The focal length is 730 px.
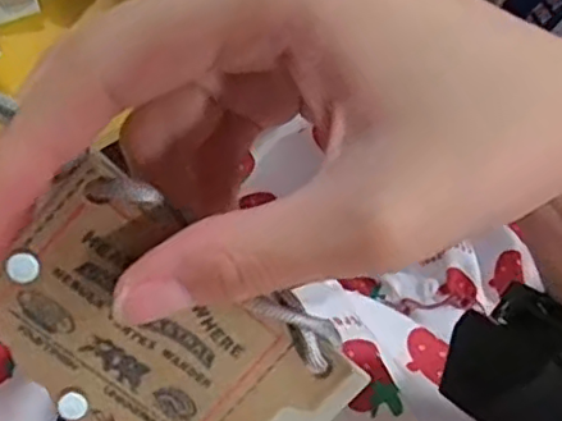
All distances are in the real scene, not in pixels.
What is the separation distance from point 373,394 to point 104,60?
172 mm

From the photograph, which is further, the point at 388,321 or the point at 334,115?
the point at 388,321

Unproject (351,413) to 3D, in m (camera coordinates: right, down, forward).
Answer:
(0.025, 0.074, 0.263)

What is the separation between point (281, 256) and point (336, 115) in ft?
0.098

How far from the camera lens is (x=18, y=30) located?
345mm

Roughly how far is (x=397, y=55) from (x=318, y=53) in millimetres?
15

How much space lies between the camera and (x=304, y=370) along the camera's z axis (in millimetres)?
174

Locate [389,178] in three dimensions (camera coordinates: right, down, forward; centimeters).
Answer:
(2.1, -0.6, 14.1)

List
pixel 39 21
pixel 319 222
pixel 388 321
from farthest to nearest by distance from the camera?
pixel 39 21 → pixel 388 321 → pixel 319 222

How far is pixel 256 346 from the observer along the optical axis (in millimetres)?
169

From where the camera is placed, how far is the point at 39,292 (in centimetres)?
15.8

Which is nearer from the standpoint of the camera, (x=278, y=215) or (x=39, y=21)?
(x=278, y=215)

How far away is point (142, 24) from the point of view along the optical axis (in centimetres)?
13.3

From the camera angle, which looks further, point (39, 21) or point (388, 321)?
point (39, 21)

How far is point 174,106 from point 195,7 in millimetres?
40

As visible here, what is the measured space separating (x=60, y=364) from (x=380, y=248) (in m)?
0.078

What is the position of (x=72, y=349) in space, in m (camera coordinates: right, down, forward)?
(-0.047, 0.032, 0.164)

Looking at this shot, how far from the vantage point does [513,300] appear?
0.823ft

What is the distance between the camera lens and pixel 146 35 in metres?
0.134

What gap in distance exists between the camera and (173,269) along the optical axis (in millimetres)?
149

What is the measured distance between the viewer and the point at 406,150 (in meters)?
0.142

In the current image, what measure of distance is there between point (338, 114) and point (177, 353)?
0.218ft

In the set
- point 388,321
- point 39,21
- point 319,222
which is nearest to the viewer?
point 319,222
